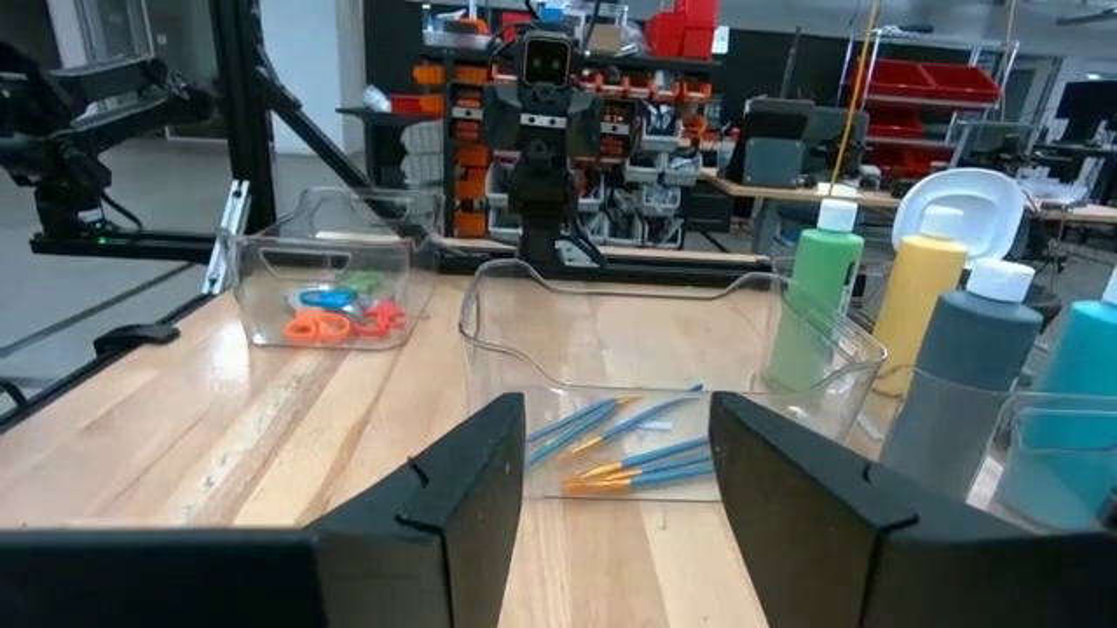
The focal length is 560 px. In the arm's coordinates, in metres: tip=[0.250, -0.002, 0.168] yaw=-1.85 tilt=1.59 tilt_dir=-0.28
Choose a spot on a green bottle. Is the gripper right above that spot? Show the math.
Green bottle: at (831, 246)
Spot straight below the gripper: below the picture
Gap right in the picture ≈ 0.208 m
Gap up in the picture ≈ 0.349 m
Picture right, in the arm's axes = (cos(yaw), sin(yaw)) = (cos(-1.85), sin(-1.85)) = (-0.276, -0.961)
Picture up, in the arm's axes = (-sin(yaw), cos(yaw)) = (0.961, -0.276)
Move = gap right * picture right + gap up * picture up = 0.208 * (-0.276, -0.961) + 0.349 * (0.961, -0.276) = (0.278, -0.296) m
New position = tip + move = (0.250, -0.002) + (0.278, -0.296) = (0.528, -0.298) m
Distance to move = sqrt(0.278^2 + (-0.296)^2) = 0.406 m
Lined up (within 0.02 m)? 0.406 >= 0.02, so no
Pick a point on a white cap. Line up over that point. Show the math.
White cap: at (999, 281)
Spot straight below the gripper: below the picture
Gap right in the picture ≈ 0.231 m
Gap up in the picture ≈ 0.199 m
Picture right, in the arm's axes = (cos(yaw), sin(yaw)) = (cos(-1.85), sin(-1.85)) = (-0.276, -0.961)
Picture up, in the arm's axes = (-sin(yaw), cos(yaw)) = (0.961, -0.276)
Move = gap right * picture right + gap up * picture up = 0.231 * (-0.276, -0.961) + 0.199 * (0.961, -0.276) = (0.127, -0.277) m
New position = tip + move = (0.250, -0.002) + (0.127, -0.277) = (0.377, -0.279) m
Distance to move = sqrt(0.127^2 + (-0.277)^2) = 0.305 m
Lined up to begin with (within 0.02 m)? 0.305 >= 0.02, so no
